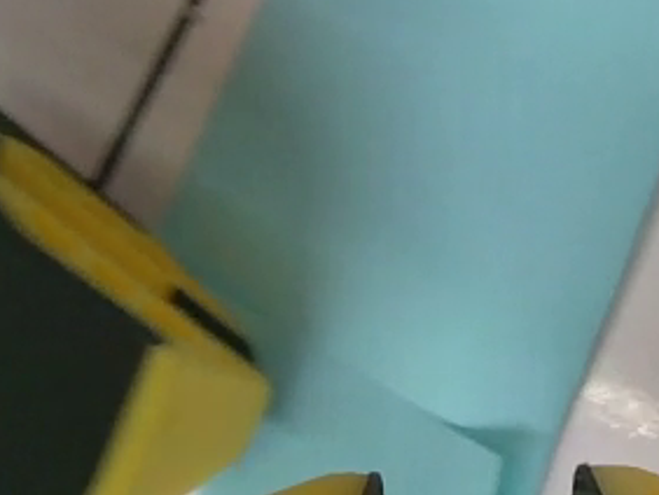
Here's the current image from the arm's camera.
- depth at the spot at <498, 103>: 17.4cm
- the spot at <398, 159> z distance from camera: 18.2cm
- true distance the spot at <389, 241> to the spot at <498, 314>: 2.6cm
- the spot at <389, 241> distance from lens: 18.0cm
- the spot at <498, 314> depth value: 16.8cm
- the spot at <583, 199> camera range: 16.5cm
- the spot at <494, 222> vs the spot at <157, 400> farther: the spot at <494, 222>
